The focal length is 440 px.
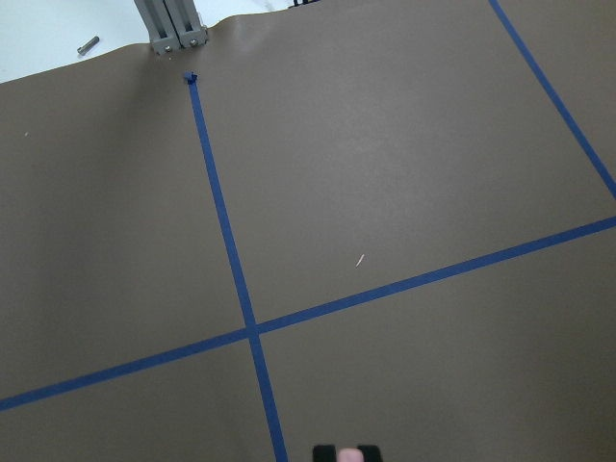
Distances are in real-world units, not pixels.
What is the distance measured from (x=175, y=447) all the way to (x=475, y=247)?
13.15 inches

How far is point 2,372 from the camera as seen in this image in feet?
1.387

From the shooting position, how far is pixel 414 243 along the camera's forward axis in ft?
1.470

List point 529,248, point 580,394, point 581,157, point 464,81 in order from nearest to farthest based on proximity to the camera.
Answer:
1. point 580,394
2. point 529,248
3. point 581,157
4. point 464,81

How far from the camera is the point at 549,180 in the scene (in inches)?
18.34

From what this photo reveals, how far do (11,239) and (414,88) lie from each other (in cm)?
48.4

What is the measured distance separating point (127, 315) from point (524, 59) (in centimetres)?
53.2

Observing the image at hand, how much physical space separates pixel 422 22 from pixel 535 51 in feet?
0.466

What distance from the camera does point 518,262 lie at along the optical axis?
43.3 centimetres

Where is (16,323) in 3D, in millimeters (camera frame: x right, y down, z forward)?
(-291, 94, 442)

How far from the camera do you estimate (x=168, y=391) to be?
0.406 meters

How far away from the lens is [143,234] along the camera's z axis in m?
0.473

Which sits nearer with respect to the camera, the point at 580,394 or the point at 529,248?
the point at 580,394

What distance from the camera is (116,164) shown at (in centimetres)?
51.1

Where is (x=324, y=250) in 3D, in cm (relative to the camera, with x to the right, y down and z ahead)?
(1.6, 2.2, 45.1)

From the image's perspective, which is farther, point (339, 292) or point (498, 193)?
point (498, 193)

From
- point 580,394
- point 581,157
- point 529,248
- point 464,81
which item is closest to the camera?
point 580,394

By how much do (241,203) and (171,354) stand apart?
0.168m

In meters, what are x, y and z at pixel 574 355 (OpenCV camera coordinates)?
(0.236, 0.112, 0.395)

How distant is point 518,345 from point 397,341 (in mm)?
108

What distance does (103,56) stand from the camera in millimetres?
579

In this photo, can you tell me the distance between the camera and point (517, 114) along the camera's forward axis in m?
0.502

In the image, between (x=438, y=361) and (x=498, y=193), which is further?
(x=498, y=193)
